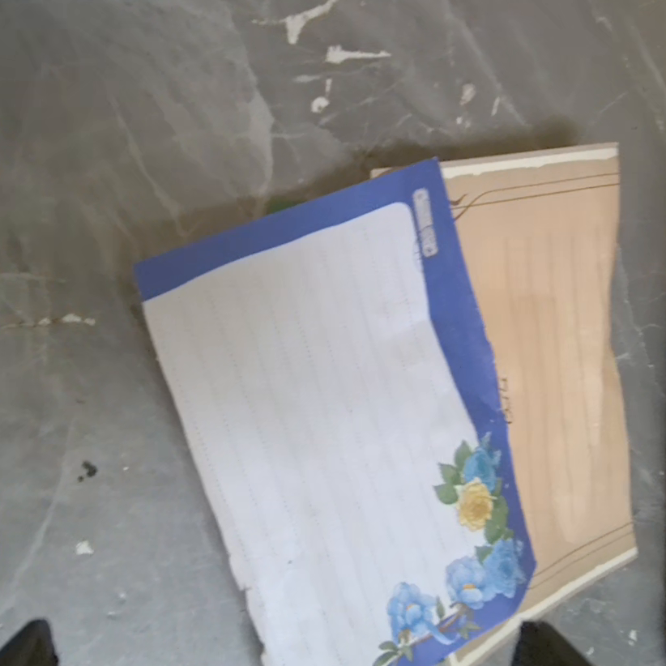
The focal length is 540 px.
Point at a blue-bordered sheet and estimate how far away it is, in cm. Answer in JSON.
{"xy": [314, 324], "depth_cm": 19.1}
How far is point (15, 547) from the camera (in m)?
0.153
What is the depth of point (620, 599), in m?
0.263
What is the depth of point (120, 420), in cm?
16.6
